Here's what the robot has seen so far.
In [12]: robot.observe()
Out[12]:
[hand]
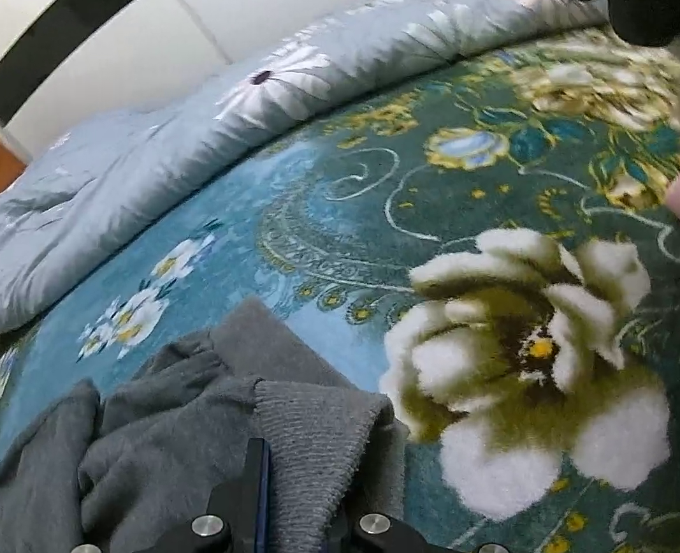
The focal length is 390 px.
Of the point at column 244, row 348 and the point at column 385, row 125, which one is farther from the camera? the point at column 385, row 125
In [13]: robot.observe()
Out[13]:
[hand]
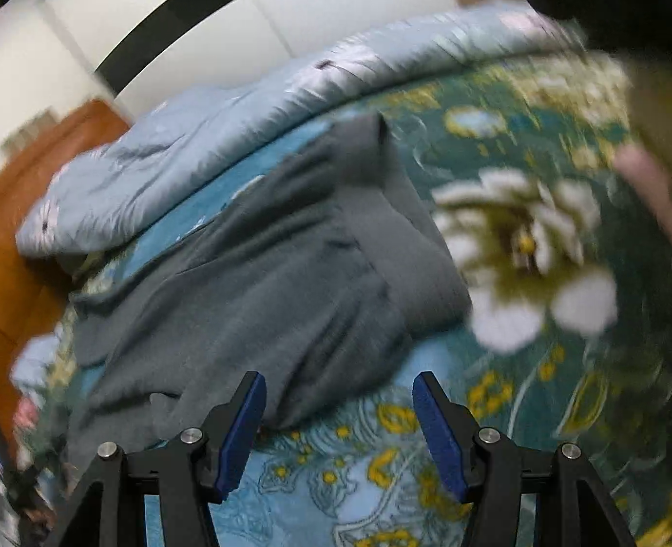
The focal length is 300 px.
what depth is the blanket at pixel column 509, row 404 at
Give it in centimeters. 11.8 cm
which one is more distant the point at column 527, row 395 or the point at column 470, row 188 the point at column 470, row 188
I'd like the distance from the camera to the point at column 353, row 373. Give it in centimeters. 15.8 cm
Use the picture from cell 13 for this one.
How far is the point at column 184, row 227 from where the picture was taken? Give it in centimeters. 47.9 cm
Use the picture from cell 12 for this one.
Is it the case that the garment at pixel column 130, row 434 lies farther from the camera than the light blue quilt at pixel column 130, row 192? no
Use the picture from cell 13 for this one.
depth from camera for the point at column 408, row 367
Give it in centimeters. 15.6 cm
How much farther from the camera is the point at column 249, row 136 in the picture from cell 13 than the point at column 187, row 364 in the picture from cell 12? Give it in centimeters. 31.7 cm
